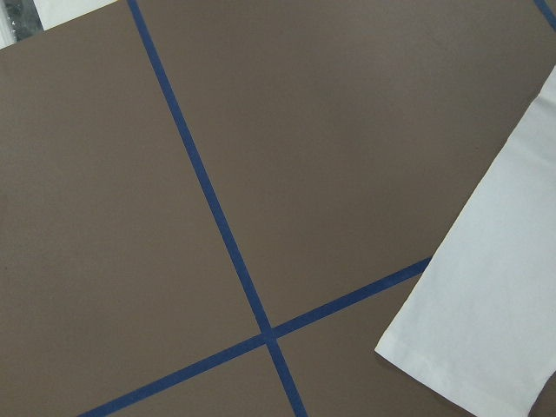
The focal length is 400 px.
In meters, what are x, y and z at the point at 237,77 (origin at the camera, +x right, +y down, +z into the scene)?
(-0.043, -0.139, 0.422)

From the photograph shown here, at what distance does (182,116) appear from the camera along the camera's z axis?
0.414 metres

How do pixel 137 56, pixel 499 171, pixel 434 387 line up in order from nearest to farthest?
pixel 434 387, pixel 499 171, pixel 137 56

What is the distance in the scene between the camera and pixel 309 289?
1.213ft

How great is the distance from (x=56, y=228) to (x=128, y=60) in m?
0.190

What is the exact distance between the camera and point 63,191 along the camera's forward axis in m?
0.402

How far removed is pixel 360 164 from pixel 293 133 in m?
0.074

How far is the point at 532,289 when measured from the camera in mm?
360

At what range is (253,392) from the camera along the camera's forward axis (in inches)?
13.87

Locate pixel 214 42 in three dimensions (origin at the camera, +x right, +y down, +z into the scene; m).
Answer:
(-0.069, -0.181, 0.433)

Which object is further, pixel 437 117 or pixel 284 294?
pixel 437 117

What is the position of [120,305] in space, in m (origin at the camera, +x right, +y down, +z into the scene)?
(-0.146, 0.088, 0.374)

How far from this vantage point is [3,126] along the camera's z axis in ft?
1.381

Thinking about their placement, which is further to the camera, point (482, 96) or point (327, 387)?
point (482, 96)

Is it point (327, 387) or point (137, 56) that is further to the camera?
point (137, 56)

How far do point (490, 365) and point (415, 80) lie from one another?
0.911ft

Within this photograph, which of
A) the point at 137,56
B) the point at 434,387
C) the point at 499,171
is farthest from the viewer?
the point at 137,56

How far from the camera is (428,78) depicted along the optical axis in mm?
412

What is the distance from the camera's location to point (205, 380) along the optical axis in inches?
14.04

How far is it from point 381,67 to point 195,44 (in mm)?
198

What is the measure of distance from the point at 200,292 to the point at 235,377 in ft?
0.267

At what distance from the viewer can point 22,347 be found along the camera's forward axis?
37.0 centimetres

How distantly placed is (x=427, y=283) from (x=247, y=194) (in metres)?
0.187
